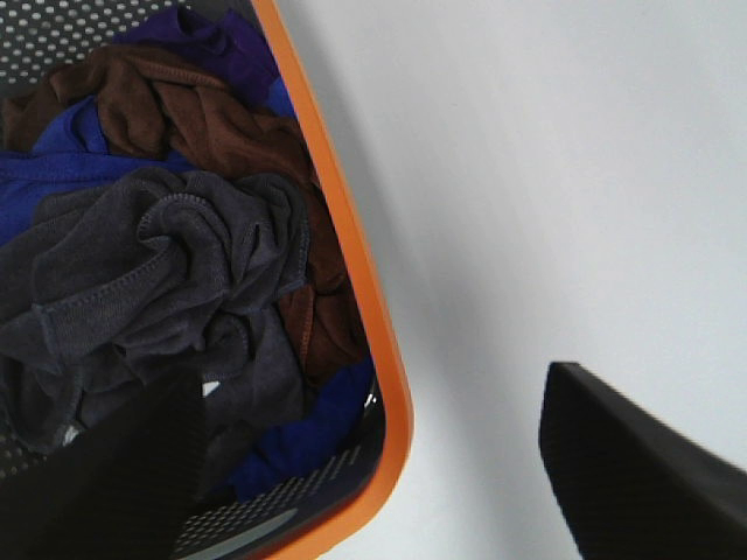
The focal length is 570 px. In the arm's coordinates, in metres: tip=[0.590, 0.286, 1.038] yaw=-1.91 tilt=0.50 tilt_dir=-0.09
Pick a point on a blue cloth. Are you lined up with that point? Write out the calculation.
Blue cloth: pixel (292, 449)
Where the gripper would land: (402, 366)
Error right in the picture ≈ -0.076 m
Error up in the picture ≈ -0.063 m
Picture right, in the arm's axes = (cos(yaw), sin(yaw)) = (cos(-1.91), sin(-1.91)) = (-0.333, -0.943)
Picture up, in the arm's axes = (-sin(yaw), cos(yaw)) = (0.943, -0.333)
Move = error right · picture right + error up · picture up = -0.076 · (-0.333, -0.943) + (-0.063) · (0.943, -0.333) = (-0.034, 0.093) m
Target = tip + move = (0.590, 0.286) + (-0.034, 0.093) = (0.556, 0.379) m
Length of the move = √((-0.034)² + 0.093²) = 0.099 m
Lined up (within 0.02 m)? 0.099 ≥ 0.02, so no
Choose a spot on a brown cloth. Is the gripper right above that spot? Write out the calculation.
Brown cloth: pixel (159, 104)
Where the gripper would land: (402, 366)
Error right in the picture ≈ -0.177 m
Error up in the picture ≈ 0.166 m
Picture right, in the arm's axes = (cos(yaw), sin(yaw)) = (cos(-1.91), sin(-1.91)) = (-0.333, -0.943)
Picture up, in the arm's axes = (-sin(yaw), cos(yaw)) = (0.943, -0.333)
Move = error right · picture right + error up · picture up = -0.177 · (-0.333, -0.943) + 0.166 · (0.943, -0.333) = (0.215, 0.112) m
Target = tip + move = (0.590, 0.286) + (0.215, 0.112) = (0.805, 0.398) m
Length of the move = √(0.215² + 0.112²) = 0.242 m
Lined up (within 0.02 m)? 0.242 ≥ 0.02, so no
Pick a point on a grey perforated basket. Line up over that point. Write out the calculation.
Grey perforated basket: pixel (44, 34)
Where the gripper would land: (402, 366)
Error right in the picture ≈ -0.263 m
Error up in the picture ≈ 0.218 m
Picture right, in the arm's axes = (cos(yaw), sin(yaw)) = (cos(-1.91), sin(-1.91)) = (-0.333, -0.943)
Picture up, in the arm's axes = (-sin(yaw), cos(yaw)) = (0.943, -0.333)
Move = error right · picture right + error up · picture up = -0.263 · (-0.333, -0.943) + 0.218 · (0.943, -0.333) = (0.293, 0.175) m
Target = tip + move = (0.590, 0.286) + (0.293, 0.175) = (0.883, 0.461) m
Length of the move = √(0.293² + 0.175²) = 0.341 m
Lined up before moving (within 0.02 m)? 0.341 ≥ 0.02, so no
